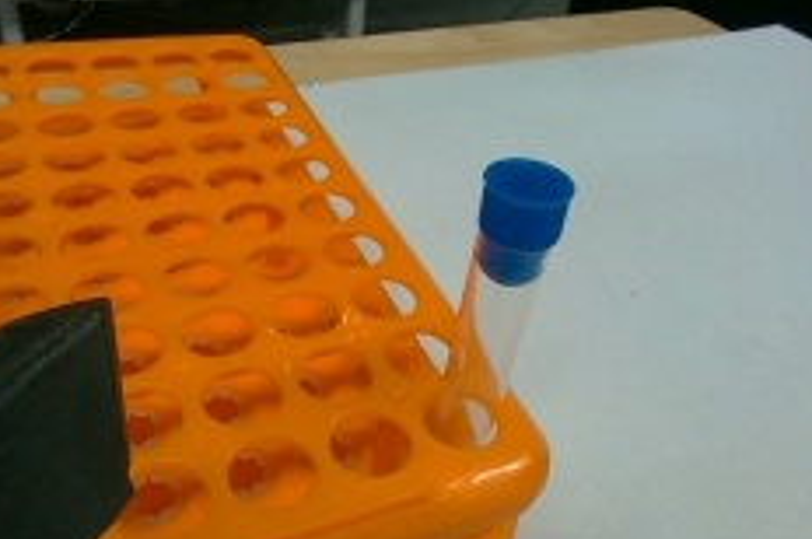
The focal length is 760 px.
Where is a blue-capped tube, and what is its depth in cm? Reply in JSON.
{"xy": [526, 187], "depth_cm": 13.5}
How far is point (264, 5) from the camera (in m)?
2.09
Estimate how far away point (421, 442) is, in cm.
16.9
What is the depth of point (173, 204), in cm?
22.5
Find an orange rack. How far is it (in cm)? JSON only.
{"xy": [145, 183], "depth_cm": 23.4}
